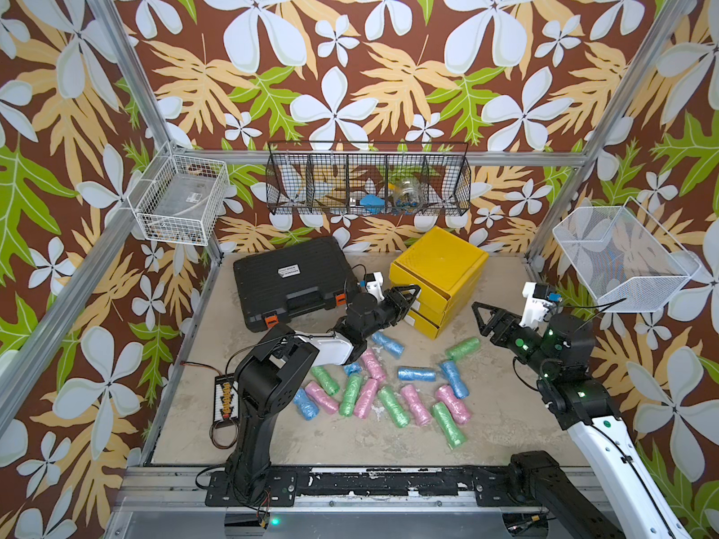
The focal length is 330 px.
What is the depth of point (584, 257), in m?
0.98
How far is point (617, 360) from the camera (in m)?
0.86
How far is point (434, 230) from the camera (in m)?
0.99
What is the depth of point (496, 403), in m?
0.89
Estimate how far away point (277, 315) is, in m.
0.99
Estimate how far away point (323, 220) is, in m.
1.15
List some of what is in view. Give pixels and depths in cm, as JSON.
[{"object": "white mesh basket", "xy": [626, 260], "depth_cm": 83.0}, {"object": "black plastic tool case", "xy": [277, 286], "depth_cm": 105.7}]
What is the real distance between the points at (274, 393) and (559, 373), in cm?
46.0
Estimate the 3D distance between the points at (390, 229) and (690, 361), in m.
0.84
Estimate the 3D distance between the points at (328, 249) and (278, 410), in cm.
72.0
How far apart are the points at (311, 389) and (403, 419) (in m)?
0.25
